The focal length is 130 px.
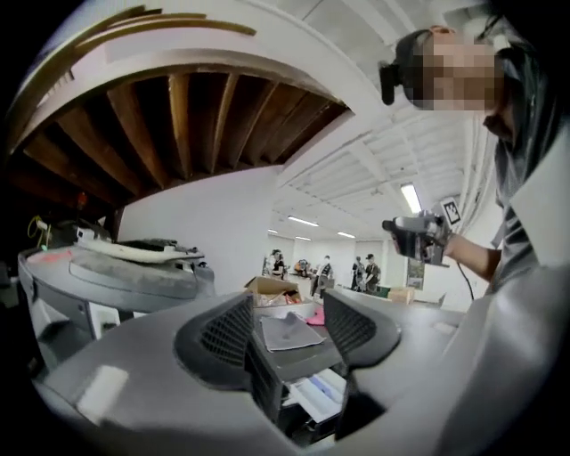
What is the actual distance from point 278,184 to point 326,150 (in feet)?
3.746

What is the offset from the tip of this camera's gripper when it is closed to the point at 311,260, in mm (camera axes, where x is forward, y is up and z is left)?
(5747, -1467, -1086)

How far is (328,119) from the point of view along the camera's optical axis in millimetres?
1130

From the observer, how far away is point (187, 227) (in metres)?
1.236

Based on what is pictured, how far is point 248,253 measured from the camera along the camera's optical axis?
165.4 centimetres

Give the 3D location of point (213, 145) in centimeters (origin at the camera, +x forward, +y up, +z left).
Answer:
(89.4, 64.7, 58.5)

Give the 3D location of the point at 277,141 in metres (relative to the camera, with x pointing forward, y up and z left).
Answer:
(1.353, 0.962, 0.106)

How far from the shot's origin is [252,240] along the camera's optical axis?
1.699 meters

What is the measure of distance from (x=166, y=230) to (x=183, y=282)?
1227mm

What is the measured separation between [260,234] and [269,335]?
4.580 feet

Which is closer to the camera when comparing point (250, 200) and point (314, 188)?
point (250, 200)

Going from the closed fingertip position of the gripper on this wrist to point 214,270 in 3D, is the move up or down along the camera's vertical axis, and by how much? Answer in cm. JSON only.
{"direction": "down", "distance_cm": 44.8}

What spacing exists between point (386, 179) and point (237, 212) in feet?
7.262

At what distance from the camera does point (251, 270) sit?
1681mm

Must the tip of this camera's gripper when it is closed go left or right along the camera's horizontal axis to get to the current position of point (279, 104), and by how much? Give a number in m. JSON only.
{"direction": "left", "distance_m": 0.065}

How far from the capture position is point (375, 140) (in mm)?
1291

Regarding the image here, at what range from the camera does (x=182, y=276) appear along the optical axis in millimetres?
344

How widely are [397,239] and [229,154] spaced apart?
1.498m

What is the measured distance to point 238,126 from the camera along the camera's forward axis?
880 millimetres

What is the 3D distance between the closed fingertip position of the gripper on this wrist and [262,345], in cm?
46.9

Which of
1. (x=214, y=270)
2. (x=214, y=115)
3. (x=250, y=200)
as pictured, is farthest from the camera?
(x=250, y=200)

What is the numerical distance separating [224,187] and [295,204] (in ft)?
7.983

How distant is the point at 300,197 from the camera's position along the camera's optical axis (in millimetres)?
3197

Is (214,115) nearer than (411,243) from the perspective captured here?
No

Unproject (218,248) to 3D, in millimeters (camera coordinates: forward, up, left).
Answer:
(1429, -255, 782)

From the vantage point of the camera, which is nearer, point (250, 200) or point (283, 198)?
point (250, 200)

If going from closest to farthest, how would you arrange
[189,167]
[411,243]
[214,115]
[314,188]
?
1. [411,243]
2. [214,115]
3. [189,167]
4. [314,188]
